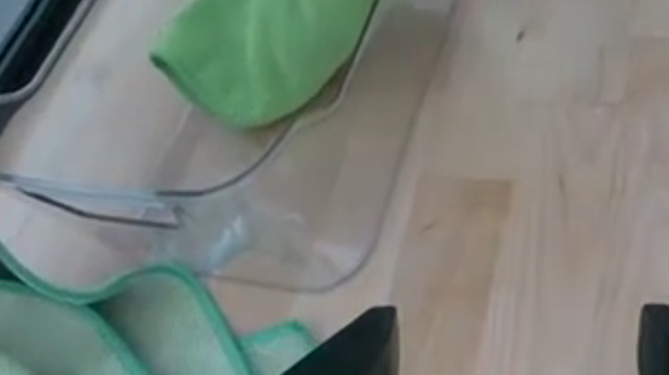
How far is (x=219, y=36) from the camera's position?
39.8 centimetres

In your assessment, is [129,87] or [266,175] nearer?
[266,175]

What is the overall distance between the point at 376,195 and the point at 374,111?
0.175 feet

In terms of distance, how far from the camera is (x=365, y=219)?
0.349 metres

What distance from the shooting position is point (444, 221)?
13.02 inches

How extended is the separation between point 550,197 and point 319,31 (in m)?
0.152

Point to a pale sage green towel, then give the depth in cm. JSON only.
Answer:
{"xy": [34, 365], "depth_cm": 33.2}

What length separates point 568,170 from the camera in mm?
319

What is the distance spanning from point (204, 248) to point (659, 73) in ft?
0.795

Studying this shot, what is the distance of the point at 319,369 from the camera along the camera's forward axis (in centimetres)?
8.3

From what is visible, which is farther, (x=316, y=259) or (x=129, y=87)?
(x=129, y=87)

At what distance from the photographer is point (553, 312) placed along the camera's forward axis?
28.6 cm

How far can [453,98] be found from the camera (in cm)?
36.8

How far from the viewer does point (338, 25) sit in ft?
1.253

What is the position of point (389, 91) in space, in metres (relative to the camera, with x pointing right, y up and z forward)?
(0.031, 0.051, 0.388)

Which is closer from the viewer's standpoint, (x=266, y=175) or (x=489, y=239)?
(x=489, y=239)

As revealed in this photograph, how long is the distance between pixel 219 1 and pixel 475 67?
141 millimetres

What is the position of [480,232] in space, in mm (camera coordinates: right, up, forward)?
(67, -21, 320)
